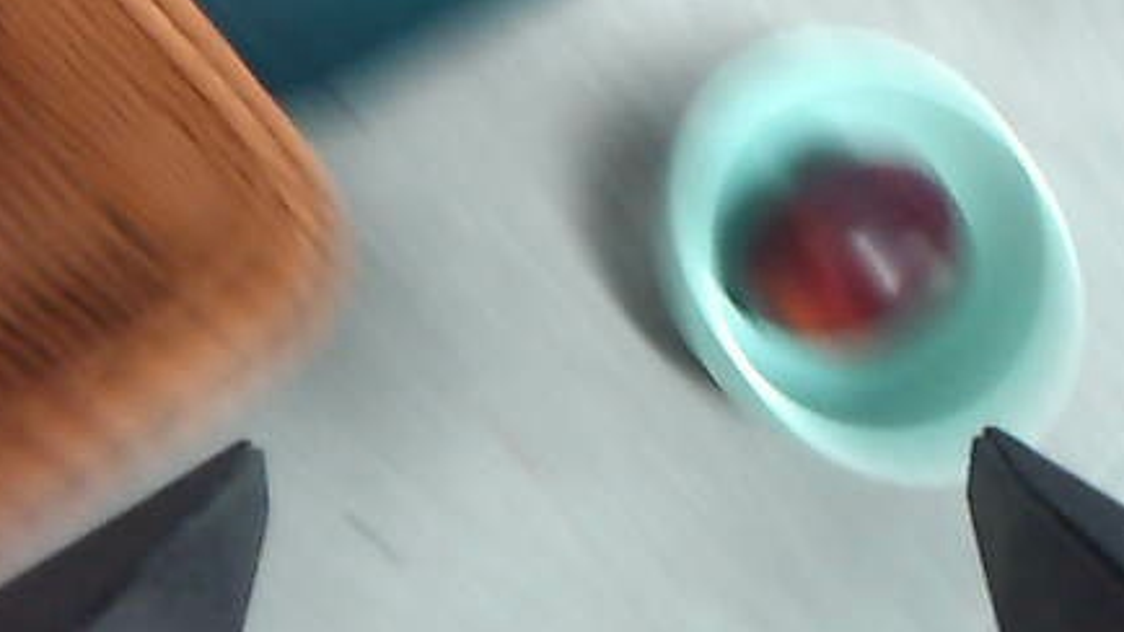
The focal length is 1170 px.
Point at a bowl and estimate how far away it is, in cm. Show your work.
Pixel: (899, 410)
Edge pixels: (706, 366), (1027, 152)
Size in the image = √((1027 - 706)² + (366 - 152)²) = 386 px
True size ≈ 11.9 cm
Depth = focal length · true size / size in the image = 1170 · 11.9 / 386 = 36.1 cm
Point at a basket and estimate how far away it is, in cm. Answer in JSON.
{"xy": [60, 221], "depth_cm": 30.1}
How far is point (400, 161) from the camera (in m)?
0.345
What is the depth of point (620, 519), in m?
0.334
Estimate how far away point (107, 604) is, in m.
0.090
